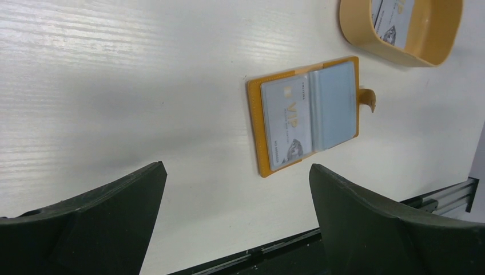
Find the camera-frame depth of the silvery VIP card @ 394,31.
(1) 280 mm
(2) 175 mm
1
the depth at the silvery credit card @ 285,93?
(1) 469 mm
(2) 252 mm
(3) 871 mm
2
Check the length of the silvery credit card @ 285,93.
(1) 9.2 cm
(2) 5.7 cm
1
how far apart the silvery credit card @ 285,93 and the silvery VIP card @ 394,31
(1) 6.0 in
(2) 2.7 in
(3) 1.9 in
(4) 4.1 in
1
